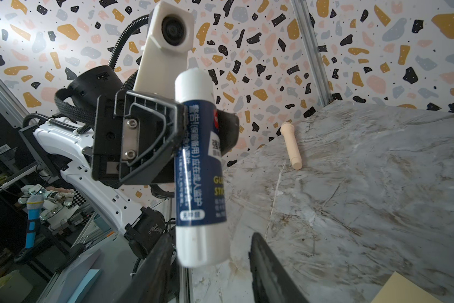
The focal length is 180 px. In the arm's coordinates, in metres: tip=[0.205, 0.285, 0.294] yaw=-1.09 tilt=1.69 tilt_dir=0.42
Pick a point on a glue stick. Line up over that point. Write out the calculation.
Glue stick: at (201, 229)
Spot straight below the gripper: (208, 242)
Error right in the picture ≈ 0.003 m
Error up in the picture ≈ -0.006 m, after correcting for the viewing angle (in raw pixels, the point is above the landing spot)
Picture right, in the arm's axes = (cos(yaw), sin(yaw)) = (cos(-1.09), sin(-1.09)) = (0.462, -0.887)
Picture up, in the arm's axes = (-sin(yaw), cos(yaw)) = (0.887, 0.462)
Move = error right * picture right + error up * picture up = 0.003 * (0.462, -0.887) + (-0.006) * (0.887, 0.462) = (-0.004, -0.005) m
Target = tip + move = (0.205, 0.285) + (-0.004, -0.005) = (0.201, 0.280) m
Distance to move = sqrt((-0.004)^2 + (-0.005)^2) = 0.006 m
Already lined up (within 0.02 m)? 0.006 < 0.02, so yes
